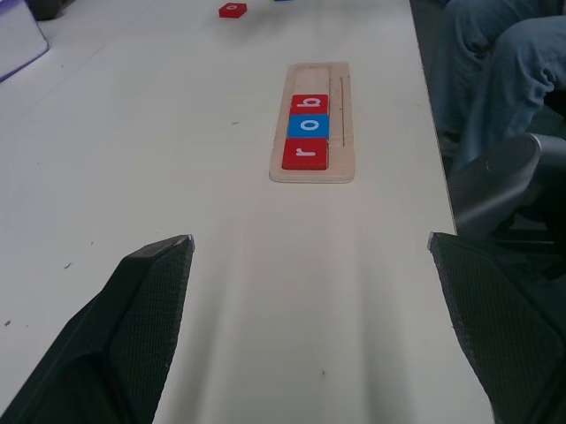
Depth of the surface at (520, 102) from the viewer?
About 30.8 inches.
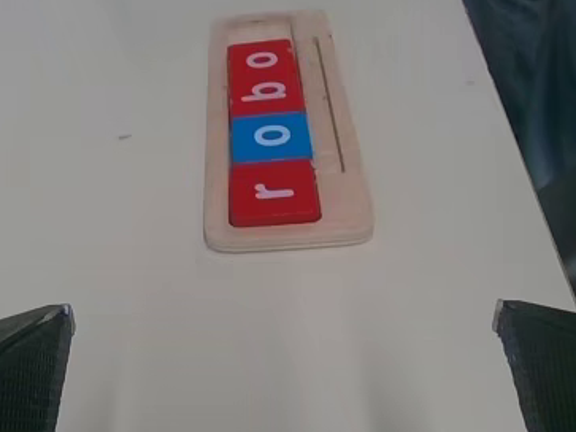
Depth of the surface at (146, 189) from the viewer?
About 9.0 inches.
